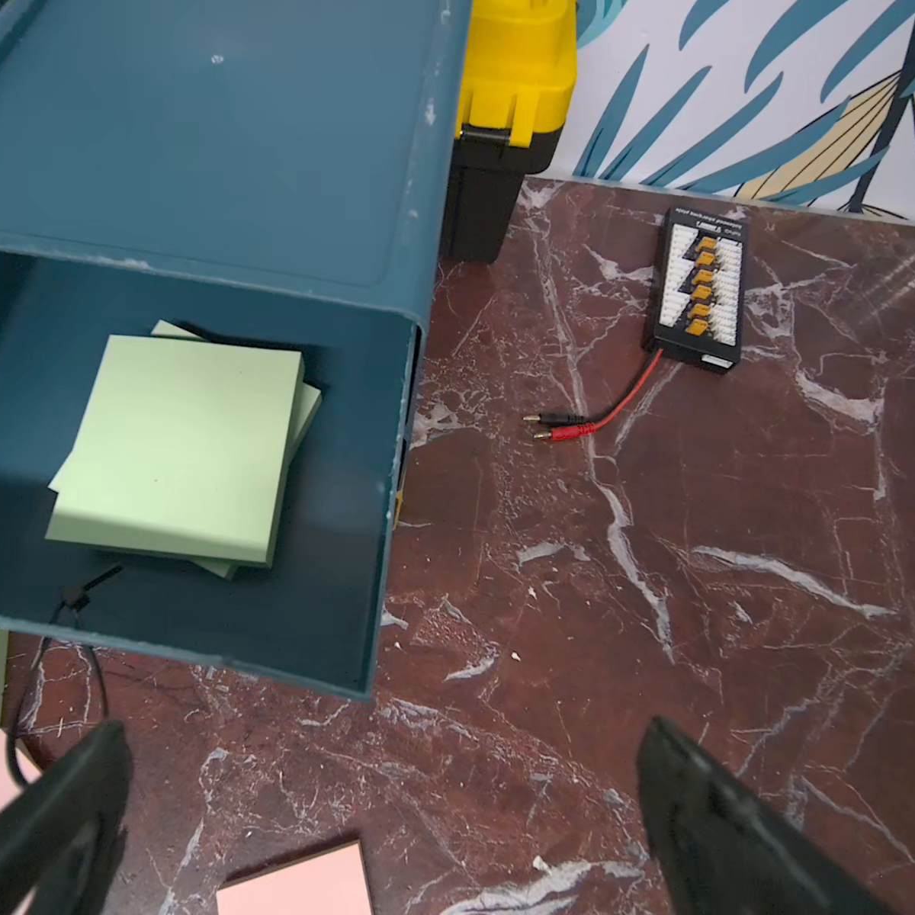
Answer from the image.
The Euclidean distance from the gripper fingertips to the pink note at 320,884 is 24.4 centimetres.
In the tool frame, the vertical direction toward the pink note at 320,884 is down.
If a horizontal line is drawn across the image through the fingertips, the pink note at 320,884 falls below it.
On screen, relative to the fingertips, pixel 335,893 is lower.
